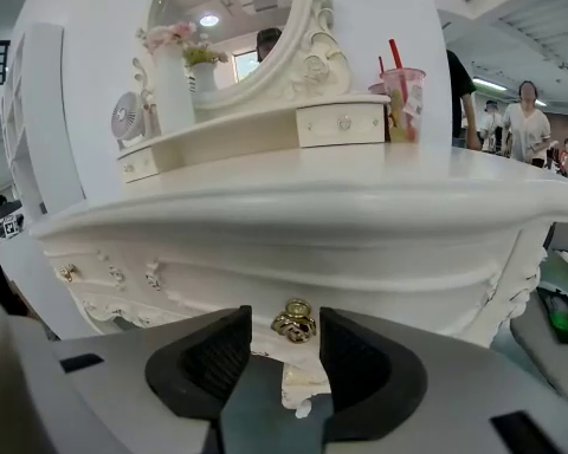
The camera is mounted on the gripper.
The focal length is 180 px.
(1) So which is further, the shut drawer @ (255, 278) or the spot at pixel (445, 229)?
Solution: That would be the shut drawer @ (255, 278).
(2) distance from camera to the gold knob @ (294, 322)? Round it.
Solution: It's 11 cm away.
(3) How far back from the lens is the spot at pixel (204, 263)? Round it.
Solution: I'd estimate 13 cm.
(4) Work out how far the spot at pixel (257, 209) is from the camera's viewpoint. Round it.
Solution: Somewhere near 8 cm.
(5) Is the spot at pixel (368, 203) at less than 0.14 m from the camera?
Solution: yes
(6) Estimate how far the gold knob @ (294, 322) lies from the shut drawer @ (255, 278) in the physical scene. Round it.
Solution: 4 cm or so.
